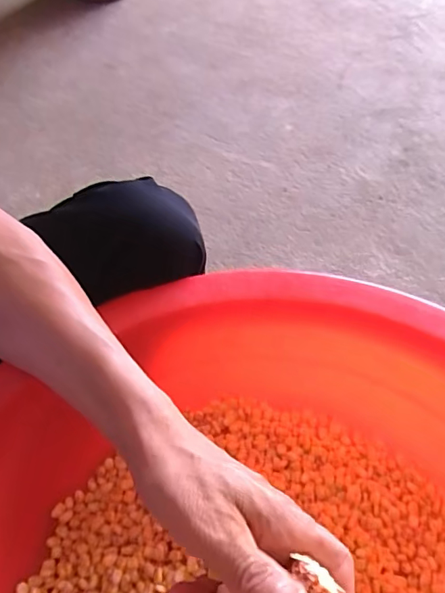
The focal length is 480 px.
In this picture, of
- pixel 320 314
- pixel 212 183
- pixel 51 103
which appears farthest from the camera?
pixel 51 103

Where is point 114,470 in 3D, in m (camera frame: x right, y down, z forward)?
(-0.098, 0.159, 0.420)

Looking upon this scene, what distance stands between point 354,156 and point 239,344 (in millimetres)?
807

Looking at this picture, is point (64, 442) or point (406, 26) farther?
point (406, 26)

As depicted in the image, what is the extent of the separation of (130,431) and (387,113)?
3.635 ft

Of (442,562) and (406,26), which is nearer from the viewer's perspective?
(442,562)

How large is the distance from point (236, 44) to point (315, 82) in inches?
9.07

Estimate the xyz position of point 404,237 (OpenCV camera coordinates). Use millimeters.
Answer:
(368, -115, 994)

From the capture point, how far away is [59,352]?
284mm

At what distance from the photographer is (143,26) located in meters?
1.24

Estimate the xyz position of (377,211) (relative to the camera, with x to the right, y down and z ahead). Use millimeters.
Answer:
(317, -170, 1013)

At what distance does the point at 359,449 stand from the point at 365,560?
0.311ft

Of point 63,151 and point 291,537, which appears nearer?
point 291,537

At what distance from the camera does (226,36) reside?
1.28 meters

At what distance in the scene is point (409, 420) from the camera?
0.41 metres

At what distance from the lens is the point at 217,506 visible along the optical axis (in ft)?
0.75

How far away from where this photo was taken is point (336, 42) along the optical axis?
1304 millimetres

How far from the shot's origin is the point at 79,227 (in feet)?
1.21

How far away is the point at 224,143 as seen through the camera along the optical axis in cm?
108.6

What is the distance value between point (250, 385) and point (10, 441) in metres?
0.21

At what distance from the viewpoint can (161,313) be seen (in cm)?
36.6

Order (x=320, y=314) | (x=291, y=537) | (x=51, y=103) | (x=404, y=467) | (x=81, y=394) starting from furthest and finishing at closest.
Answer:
(x=51, y=103) > (x=404, y=467) > (x=320, y=314) > (x=81, y=394) > (x=291, y=537)

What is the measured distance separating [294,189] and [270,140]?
0.506 ft
